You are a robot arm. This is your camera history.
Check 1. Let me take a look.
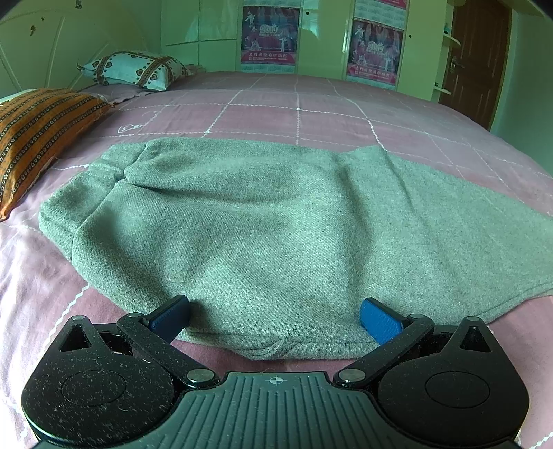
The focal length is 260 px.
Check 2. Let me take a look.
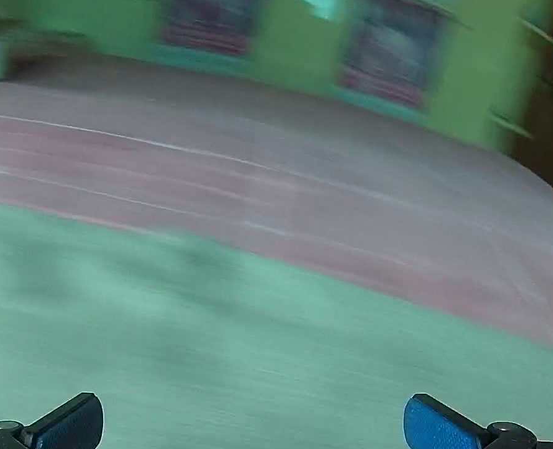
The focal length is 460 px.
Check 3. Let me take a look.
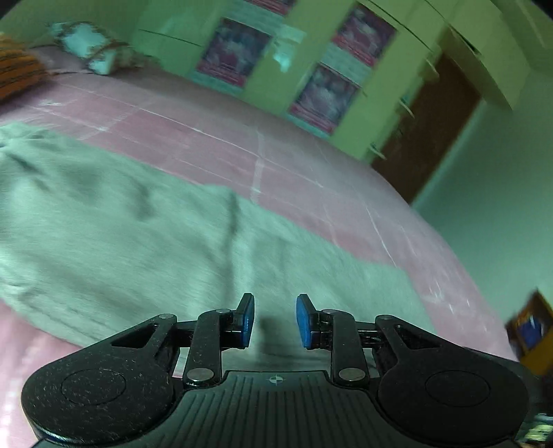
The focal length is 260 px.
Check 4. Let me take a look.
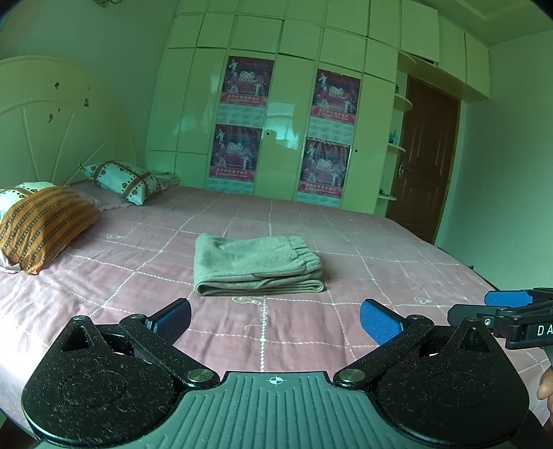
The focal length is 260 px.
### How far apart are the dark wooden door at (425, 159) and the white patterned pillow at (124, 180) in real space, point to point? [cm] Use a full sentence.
The distance of the dark wooden door at (425, 159) from the white patterned pillow at (124, 180) is about 279.3 cm.

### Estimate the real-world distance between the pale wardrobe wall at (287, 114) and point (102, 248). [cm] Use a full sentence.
The 3D distance between the pale wardrobe wall at (287, 114) and point (102, 248) comes to 177.2 cm.

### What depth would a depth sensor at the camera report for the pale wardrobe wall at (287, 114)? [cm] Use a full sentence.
Along the camera's viewing axis, the pale wardrobe wall at (287, 114) is 189.5 cm out.

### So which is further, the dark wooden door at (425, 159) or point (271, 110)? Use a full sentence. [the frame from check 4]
For the dark wooden door at (425, 159) versus point (271, 110), the deeper object is the dark wooden door at (425, 159).

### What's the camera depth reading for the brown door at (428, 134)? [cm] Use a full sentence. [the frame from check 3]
Looking through the camera, the brown door at (428, 134) is about 221.3 cm away.

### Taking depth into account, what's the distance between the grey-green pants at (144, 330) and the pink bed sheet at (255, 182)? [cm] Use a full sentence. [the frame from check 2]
The segment joining the grey-green pants at (144, 330) and the pink bed sheet at (255, 182) has a length of 30.7 cm.

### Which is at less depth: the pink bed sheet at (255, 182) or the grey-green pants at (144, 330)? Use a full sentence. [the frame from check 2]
Between the pink bed sheet at (255, 182) and the grey-green pants at (144, 330), the one that comes first in depth is the grey-green pants.

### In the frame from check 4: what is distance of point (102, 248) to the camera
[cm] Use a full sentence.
By my estimate, point (102, 248) is 58.1 cm from the camera.

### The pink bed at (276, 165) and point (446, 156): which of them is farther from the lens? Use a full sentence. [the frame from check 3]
When the pink bed at (276, 165) and point (446, 156) are compared by camera distance, the farther is point (446, 156).

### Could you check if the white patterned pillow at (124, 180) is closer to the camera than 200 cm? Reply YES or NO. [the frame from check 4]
YES

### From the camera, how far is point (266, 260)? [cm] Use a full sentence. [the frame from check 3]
By my estimate, point (266, 260) is 25.9 cm from the camera.

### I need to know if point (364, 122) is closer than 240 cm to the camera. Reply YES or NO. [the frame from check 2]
YES

